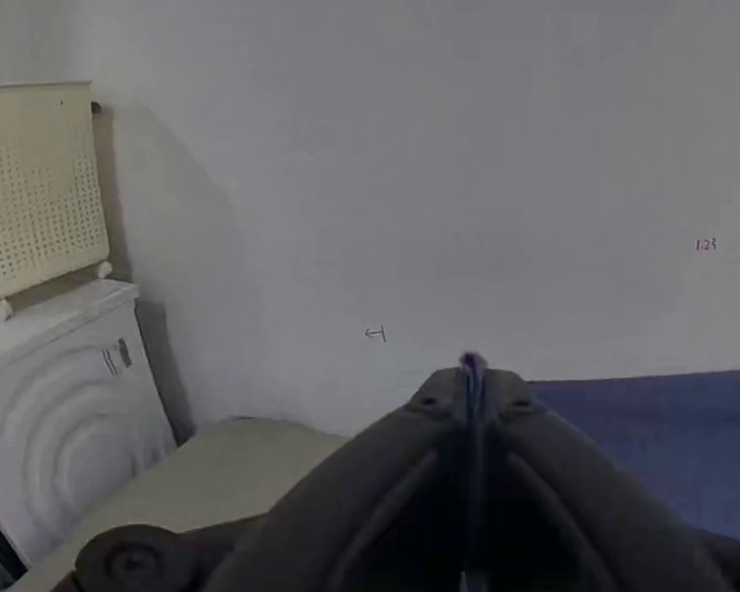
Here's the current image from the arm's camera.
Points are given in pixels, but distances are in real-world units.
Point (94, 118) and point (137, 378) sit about 27 inches from each other.
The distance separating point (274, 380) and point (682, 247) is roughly 37 inches.
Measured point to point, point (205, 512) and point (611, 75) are 43 inches apart.
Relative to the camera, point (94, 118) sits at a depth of 45 inches.
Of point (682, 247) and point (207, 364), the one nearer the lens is point (682, 247).
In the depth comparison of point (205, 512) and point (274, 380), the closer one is point (205, 512).
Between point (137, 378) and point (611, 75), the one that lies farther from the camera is point (137, 378).
